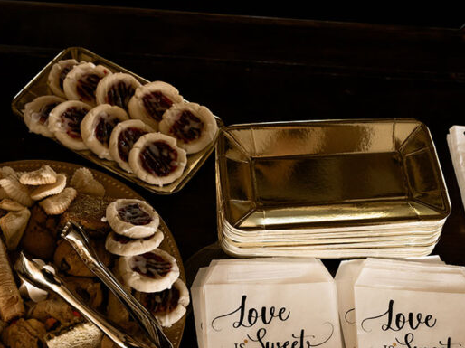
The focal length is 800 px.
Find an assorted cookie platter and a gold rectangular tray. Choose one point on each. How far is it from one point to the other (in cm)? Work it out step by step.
Assorted cookie platter: at (12, 311), depth ≈ 74.2 cm
Gold rectangular tray: at (328, 174), depth ≈ 81.9 cm
Difference in the image plane ≈ 32.9 cm
Depth difference = 81.9 - 74.2 = 7.7 cm
Distance = √(difference in the image plane² + depth difference²) = √(32.9² + 7.7²) = 33.8 cm
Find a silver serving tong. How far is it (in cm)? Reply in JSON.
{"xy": [78, 305], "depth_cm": 71.4}
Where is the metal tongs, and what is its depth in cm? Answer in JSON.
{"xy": [91, 315], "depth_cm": 71.3}
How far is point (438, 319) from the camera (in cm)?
82.0
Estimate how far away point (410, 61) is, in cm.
101.2
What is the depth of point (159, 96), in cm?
89.0
